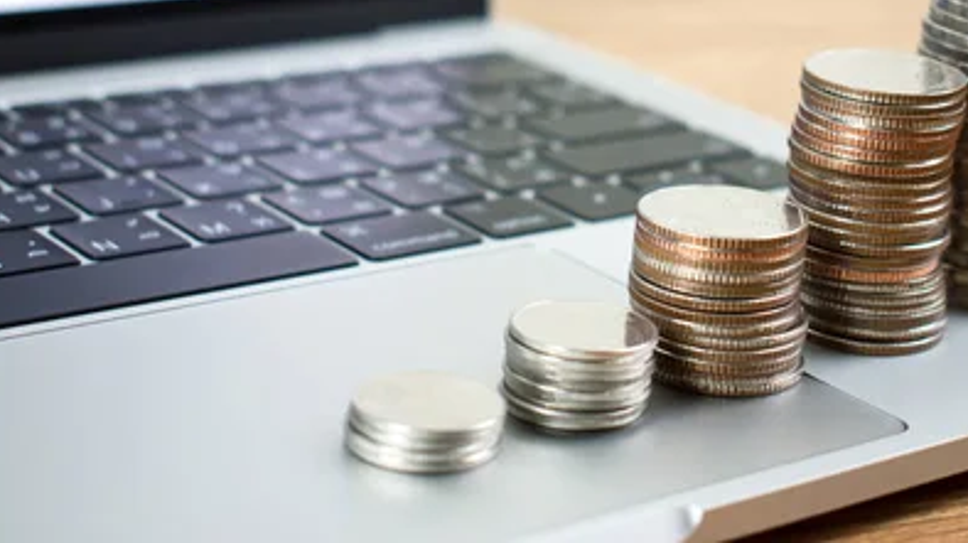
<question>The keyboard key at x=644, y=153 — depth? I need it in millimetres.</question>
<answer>496 mm</answer>
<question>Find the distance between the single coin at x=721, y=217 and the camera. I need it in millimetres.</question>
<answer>391 mm</answer>
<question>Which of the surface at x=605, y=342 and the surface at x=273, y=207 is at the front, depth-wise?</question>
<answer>The surface at x=605, y=342</answer>
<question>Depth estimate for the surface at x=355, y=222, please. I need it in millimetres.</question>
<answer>449 mm</answer>
